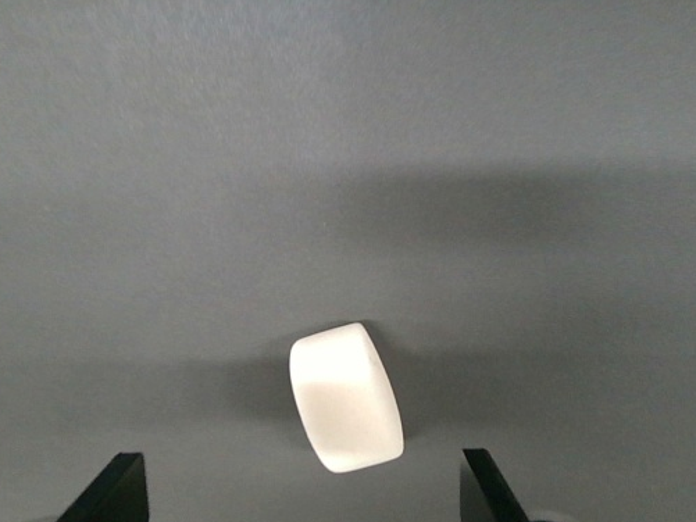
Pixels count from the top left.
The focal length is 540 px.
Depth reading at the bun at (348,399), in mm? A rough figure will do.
About 219 millimetres.
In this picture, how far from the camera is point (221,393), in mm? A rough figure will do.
About 248 millimetres.
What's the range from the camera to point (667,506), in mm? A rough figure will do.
About 255 millimetres.
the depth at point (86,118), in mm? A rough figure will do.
About 218 millimetres.
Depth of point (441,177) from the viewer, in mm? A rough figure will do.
About 219 millimetres.
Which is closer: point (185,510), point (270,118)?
Point (270,118).
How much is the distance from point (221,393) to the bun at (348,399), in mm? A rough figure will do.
About 66 millimetres.
